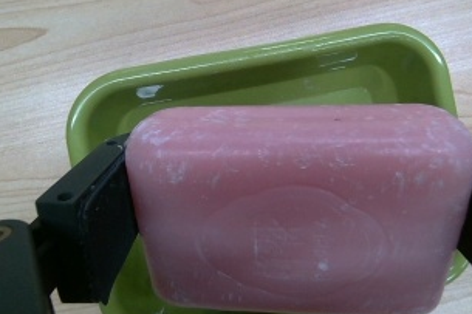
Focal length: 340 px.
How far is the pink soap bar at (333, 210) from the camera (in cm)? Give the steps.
Actual span ≈ 7.5 cm
Edges: (136, 210), (465, 210)
Apparent span = 465 - 136 = 329 px
Depth = focal length * actual span / apparent span = 340 * 7.5 / 329 = 7.8 cm
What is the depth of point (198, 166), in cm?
7.3
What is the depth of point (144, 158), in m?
0.07
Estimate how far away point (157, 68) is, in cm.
10.8
